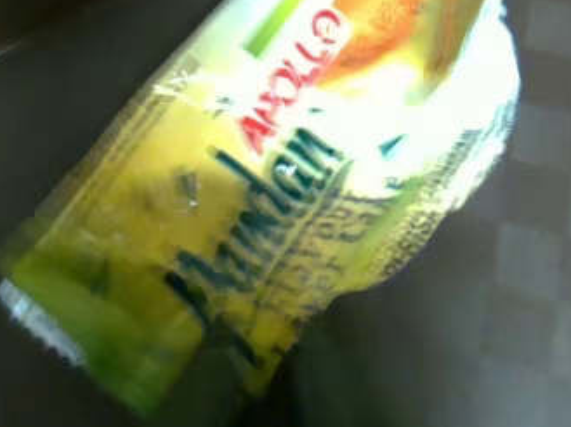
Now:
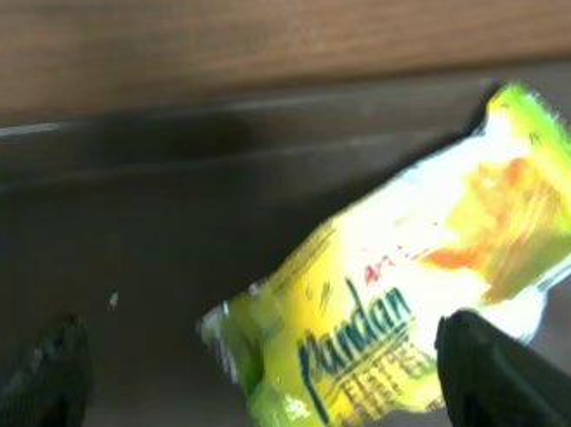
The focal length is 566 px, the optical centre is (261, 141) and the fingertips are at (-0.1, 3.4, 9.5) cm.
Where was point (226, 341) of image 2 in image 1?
[42, 315]
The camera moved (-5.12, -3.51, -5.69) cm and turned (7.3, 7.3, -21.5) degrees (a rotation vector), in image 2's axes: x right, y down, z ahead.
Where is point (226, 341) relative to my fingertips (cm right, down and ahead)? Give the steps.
Match in image 1: (42, 315)
Lens distortion: small
With the camera's turn undone = (42, 315) rotated by (-7.3, -7.3, 21.5) degrees = (-125, 292)
Disparity in x = -125 − 226 = -351 px
Pixels from centre = -125 − 261 = -386 px
Depth = (focal length × move right − pixels from centre × move ahead) / disparity = (566 × (-5.12) − (-386) × (-5.69)) / (-351) = (-2897.92 − 2196.34) / (-351) = -5094.26 / (-351) = 14.5 cm
Right of the camera = (x − centre x) × depth / focal length = (226 − 261) × 14.5 / 566 = -0.9 cm
Down from the camera = (y − centre y) × depth / focal length = (341 − 141) × 14.5 / 566 = 5.1 cm
Offset = (right, down, depth) − fingertips = (-0.9, 5.1, 14.5) − (-0.1, 3.4, 9.5) = (-0.8, 1.7, 5.0) cm
Is that point where the fingertips would close? no
